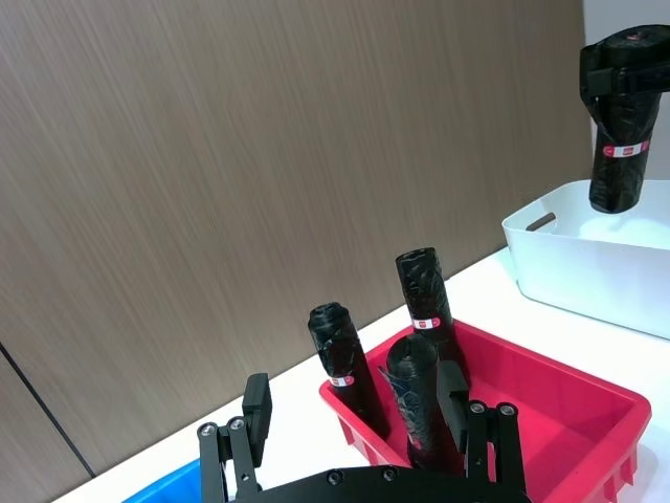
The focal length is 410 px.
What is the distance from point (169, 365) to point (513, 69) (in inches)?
28.73

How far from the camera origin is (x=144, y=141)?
0.486 m

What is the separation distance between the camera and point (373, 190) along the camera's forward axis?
2.072 feet

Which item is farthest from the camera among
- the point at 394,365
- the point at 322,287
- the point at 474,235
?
the point at 474,235

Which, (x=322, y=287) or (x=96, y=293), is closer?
(x=96, y=293)

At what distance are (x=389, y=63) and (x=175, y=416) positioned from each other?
1.914 feet

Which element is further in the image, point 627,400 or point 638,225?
point 638,225

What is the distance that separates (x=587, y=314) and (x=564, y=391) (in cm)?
18.7

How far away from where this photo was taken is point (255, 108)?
0.536 m

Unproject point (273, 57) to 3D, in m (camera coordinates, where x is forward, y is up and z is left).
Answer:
(0.537, 0.248, 0.082)

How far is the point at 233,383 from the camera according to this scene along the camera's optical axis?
1.892 feet

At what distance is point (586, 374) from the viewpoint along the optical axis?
0.347 metres

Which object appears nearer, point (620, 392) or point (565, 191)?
point (620, 392)

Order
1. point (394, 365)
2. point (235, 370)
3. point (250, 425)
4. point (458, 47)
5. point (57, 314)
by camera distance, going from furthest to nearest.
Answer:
point (458, 47)
point (235, 370)
point (57, 314)
point (394, 365)
point (250, 425)

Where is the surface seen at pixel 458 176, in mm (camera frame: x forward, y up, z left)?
(702, 119, -207)

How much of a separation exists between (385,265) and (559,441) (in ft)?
1.152

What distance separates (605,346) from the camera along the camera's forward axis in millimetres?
469

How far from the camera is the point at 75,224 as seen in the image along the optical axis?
0.467m

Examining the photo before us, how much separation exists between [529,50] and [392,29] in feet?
0.961

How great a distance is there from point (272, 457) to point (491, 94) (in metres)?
0.651

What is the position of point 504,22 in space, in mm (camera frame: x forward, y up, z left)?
(694, 381, -285)

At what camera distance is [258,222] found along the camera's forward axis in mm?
559

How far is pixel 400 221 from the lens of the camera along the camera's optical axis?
2.173 ft
